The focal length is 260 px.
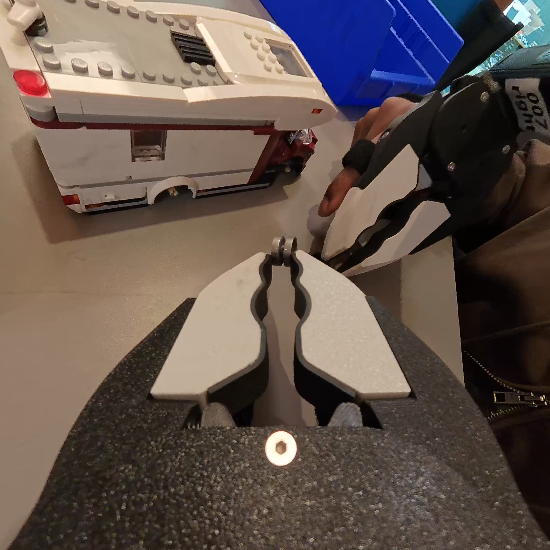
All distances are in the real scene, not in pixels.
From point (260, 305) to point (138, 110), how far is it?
3.81 inches

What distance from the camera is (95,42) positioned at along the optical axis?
10.5 centimetres

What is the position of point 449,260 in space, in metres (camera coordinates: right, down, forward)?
(0.212, -0.017, 0.301)

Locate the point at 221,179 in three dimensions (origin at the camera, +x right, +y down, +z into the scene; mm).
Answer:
(-36, -67, 179)

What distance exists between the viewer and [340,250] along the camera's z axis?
183mm

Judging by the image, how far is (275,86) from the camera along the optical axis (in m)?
0.140

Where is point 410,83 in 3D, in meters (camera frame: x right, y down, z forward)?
(0.185, -0.262, 0.342)

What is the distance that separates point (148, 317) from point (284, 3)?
42.4 centimetres

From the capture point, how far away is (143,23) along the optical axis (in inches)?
4.78

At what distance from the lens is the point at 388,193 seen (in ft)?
0.564

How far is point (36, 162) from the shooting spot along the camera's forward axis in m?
0.150

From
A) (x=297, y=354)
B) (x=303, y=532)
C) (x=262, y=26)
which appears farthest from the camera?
(x=262, y=26)

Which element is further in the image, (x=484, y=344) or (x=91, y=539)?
(x=484, y=344)

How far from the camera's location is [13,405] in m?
0.109

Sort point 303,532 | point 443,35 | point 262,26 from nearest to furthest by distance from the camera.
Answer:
point 303,532
point 262,26
point 443,35

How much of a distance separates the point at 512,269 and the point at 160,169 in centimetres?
32.1

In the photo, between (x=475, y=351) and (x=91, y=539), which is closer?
(x=91, y=539)

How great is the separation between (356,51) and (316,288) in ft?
1.061

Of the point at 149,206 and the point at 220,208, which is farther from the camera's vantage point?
the point at 220,208

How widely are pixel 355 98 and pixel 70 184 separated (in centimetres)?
33.5

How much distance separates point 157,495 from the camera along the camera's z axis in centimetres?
4.4

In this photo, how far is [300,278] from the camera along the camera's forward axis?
10.5 cm

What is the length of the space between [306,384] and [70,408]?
0.363ft
